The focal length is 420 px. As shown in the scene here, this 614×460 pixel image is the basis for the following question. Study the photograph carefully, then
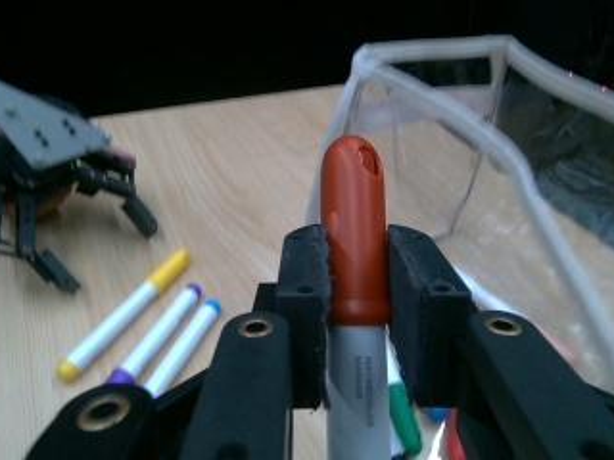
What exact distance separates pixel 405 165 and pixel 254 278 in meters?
0.269

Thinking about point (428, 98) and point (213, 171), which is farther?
point (213, 171)

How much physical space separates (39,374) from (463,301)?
322mm

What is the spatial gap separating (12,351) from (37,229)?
0.133 m

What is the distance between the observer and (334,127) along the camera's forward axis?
256mm

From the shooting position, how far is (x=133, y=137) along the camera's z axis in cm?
52.7

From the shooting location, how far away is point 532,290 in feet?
1.306

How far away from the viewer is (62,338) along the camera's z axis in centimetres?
31.7

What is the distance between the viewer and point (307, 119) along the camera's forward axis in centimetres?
60.5

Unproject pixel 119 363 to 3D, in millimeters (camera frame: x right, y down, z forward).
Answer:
(-136, 97, 307)

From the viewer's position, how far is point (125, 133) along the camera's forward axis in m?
0.533

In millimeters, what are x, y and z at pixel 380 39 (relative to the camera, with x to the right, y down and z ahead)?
(258, -665, 1441)

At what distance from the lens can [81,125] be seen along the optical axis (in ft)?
1.029

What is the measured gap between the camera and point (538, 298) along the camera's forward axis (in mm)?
392

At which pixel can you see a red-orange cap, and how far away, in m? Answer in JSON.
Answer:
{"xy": [354, 230], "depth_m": 0.103}

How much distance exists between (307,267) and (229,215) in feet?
1.187

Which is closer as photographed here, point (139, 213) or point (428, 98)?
point (428, 98)

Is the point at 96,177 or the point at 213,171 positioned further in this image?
the point at 213,171
